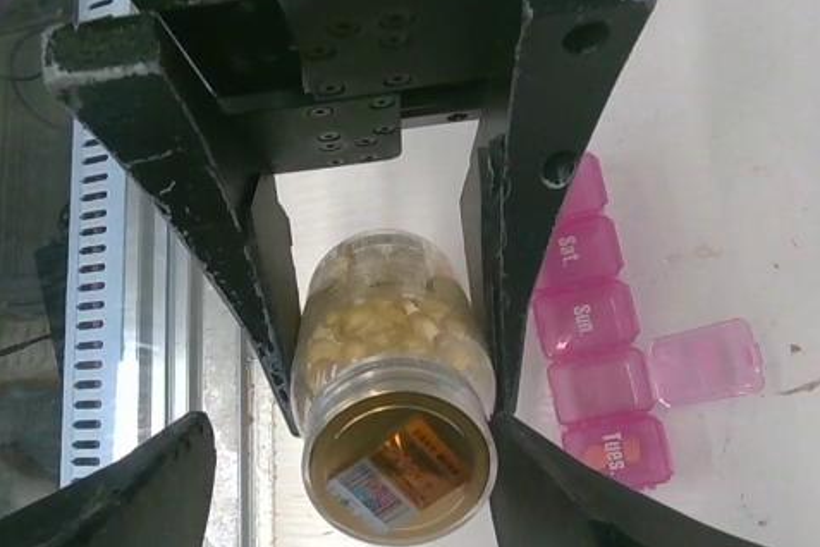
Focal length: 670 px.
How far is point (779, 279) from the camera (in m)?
0.278
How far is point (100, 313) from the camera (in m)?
0.370
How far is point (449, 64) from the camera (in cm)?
14.2
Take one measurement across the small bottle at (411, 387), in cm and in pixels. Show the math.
Actual size ~ 4.8 cm
Endpoints: (292, 390), (494, 385)
Apparent size = sqrt((494 - 292)**2 + (390 - 385)**2) = 202 px
